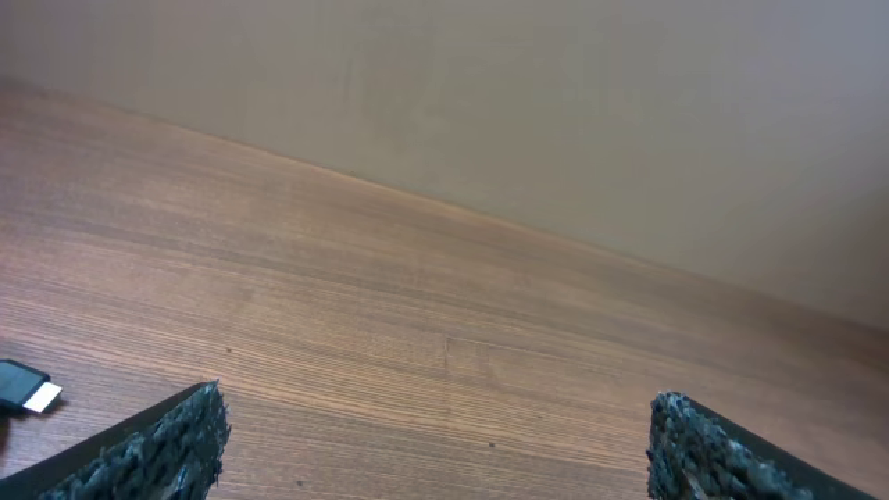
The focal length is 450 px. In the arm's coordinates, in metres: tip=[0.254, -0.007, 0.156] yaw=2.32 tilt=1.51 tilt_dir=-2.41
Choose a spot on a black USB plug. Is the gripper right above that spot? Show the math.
Black USB plug: at (29, 393)
Where the gripper would land: below the image
Error right in the image: about -0.174 m
Error up in the image: about 0.098 m
Image right, in the arm's axes = (cos(yaw), sin(yaw)) = (cos(2.32), sin(2.32)) = (-0.681, 0.732)
Image up, in the arm's axes = (-sin(yaw), cos(yaw)) = (-0.732, -0.681)
Move = error right * image right + error up * image up = -0.174 * (-0.681, 0.732) + 0.098 * (-0.732, -0.681) = (0.047, -0.194) m
New position = tip + move = (0.254, -0.007) + (0.047, -0.194) = (0.301, -0.201) m
Distance to move = sqrt(0.047^2 + (-0.194)^2) = 0.200 m
Lined up (within 0.02 m)? 0.200 >= 0.02, so no
